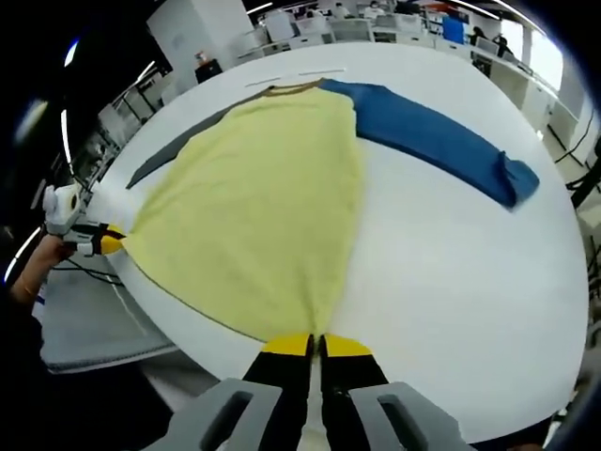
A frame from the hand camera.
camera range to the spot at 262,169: 0.203 m
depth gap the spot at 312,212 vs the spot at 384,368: 0.061 m
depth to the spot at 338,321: 0.125 m
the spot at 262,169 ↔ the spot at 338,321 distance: 0.170 m
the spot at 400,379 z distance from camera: 0.097 m
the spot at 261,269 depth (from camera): 0.152 m
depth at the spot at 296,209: 0.170 m
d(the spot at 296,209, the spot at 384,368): 0.141 m
